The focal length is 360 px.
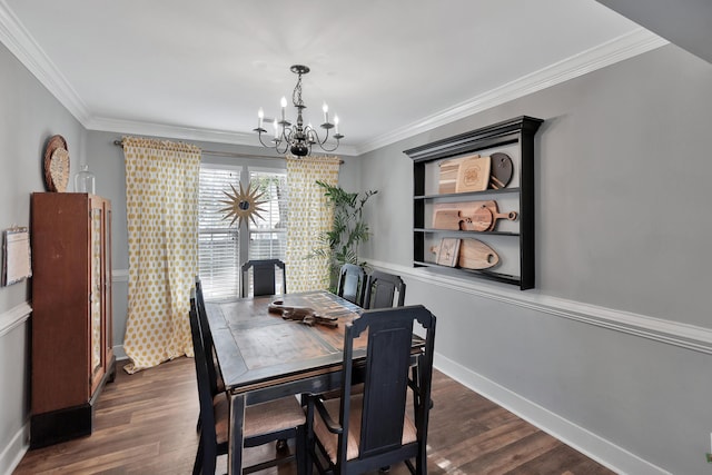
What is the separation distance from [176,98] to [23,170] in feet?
4.13

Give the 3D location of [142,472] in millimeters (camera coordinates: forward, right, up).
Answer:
(2168, -1294, -1426)

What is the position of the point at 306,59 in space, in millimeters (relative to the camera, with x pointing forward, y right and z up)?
(2363, -328, 1179)

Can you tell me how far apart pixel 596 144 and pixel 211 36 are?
8.07ft

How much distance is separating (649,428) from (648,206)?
4.21ft

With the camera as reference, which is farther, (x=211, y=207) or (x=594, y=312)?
(x=211, y=207)

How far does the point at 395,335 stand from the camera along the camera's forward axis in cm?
164

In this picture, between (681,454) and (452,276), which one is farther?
(452,276)

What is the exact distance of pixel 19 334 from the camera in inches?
90.9

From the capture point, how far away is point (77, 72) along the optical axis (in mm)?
2613

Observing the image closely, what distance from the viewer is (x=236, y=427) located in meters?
1.63

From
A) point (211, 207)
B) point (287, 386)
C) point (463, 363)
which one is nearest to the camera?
point (287, 386)

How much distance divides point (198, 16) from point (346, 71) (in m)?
1.02

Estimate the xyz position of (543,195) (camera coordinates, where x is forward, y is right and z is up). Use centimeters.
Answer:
(263, 138, 31)

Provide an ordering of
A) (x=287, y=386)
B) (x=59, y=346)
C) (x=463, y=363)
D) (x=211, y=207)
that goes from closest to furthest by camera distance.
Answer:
(x=287, y=386)
(x=59, y=346)
(x=463, y=363)
(x=211, y=207)

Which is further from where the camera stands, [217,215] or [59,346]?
[217,215]

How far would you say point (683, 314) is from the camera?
1920 millimetres

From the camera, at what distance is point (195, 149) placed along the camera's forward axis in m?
4.09

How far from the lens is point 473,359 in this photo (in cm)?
328

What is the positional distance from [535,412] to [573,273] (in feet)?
3.65

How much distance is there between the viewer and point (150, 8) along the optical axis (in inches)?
71.0

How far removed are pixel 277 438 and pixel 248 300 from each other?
1.53 metres

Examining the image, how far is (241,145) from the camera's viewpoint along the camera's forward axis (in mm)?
4445
